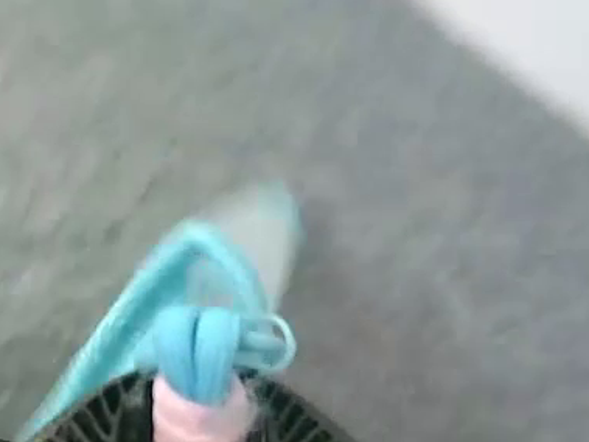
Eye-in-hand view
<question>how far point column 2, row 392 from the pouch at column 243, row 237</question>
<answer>5.6 inches.</answer>
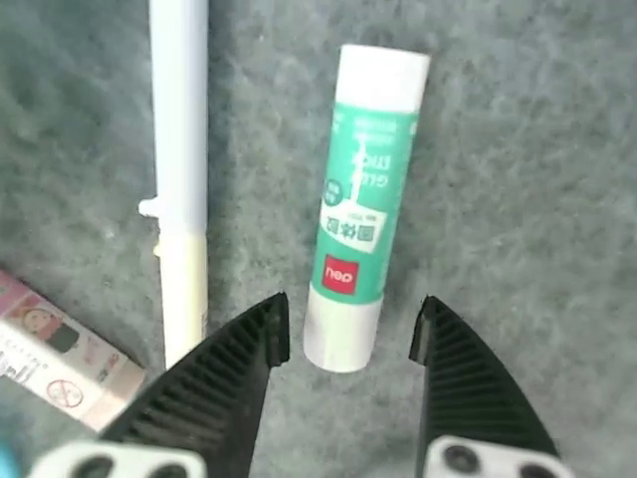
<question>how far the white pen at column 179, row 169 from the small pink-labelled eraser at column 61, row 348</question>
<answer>2.5 inches.</answer>
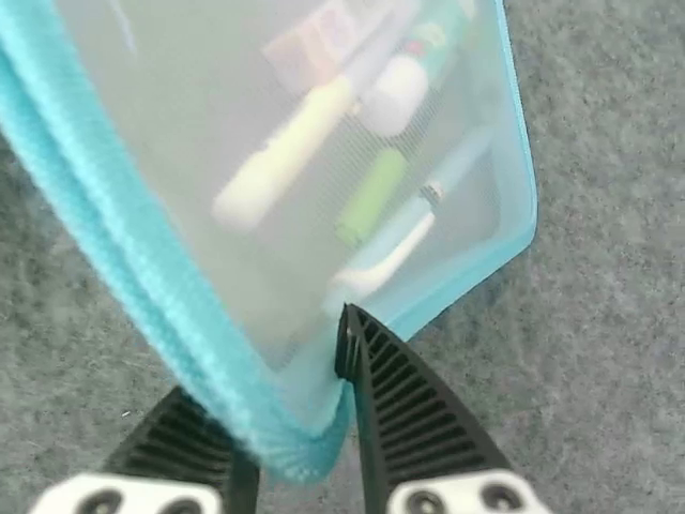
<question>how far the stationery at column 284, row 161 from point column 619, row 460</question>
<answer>9.0 inches.</answer>
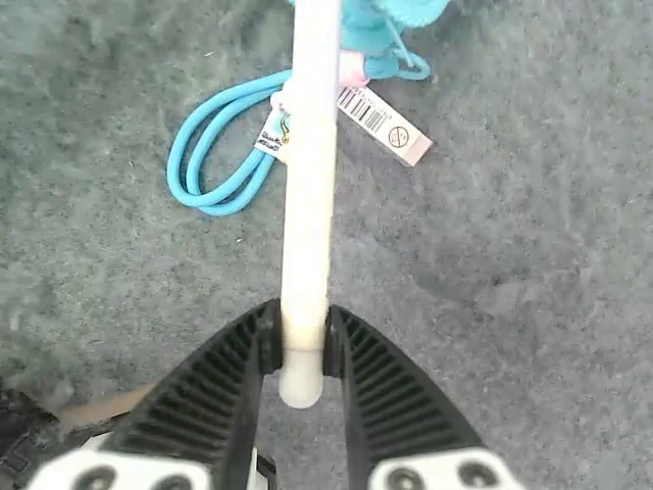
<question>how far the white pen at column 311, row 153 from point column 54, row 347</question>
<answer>7.4 inches.</answer>
